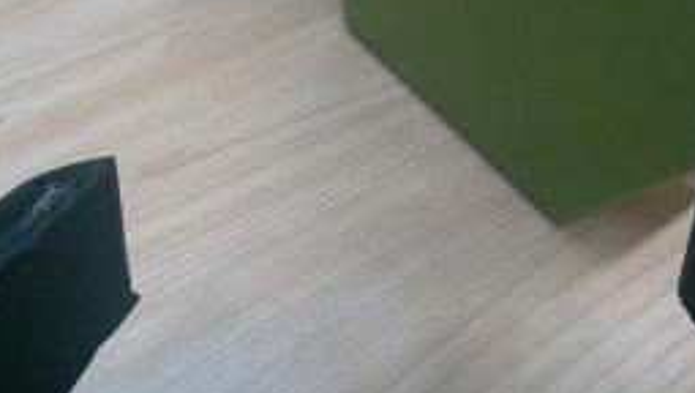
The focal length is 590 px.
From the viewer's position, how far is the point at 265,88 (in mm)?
219

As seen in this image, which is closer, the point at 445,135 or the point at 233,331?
the point at 233,331

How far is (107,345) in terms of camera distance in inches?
6.37

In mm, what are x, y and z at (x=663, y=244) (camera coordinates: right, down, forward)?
(94, 14, 176)

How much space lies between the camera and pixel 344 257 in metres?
0.176

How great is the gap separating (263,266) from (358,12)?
10.4cm

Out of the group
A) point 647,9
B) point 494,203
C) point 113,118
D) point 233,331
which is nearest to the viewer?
point 647,9

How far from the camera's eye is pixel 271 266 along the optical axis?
17.5cm

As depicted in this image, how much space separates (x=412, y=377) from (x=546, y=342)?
0.037 meters

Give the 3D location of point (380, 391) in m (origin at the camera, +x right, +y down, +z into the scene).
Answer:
(0.008, 0.050, 0.153)

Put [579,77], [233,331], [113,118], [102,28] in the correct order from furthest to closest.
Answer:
[102,28] → [113,118] → [233,331] → [579,77]

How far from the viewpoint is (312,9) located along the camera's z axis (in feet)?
0.808

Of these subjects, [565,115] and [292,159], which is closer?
[565,115]

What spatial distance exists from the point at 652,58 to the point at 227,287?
0.123 meters

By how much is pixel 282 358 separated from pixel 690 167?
0.109 meters

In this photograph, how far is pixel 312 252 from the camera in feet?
0.582

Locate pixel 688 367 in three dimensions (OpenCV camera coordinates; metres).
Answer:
(0.089, 0.044, 0.155)

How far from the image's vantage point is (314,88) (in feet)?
0.716

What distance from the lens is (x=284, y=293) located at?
170mm

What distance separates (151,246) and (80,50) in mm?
104

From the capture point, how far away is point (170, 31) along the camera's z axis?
0.788 feet
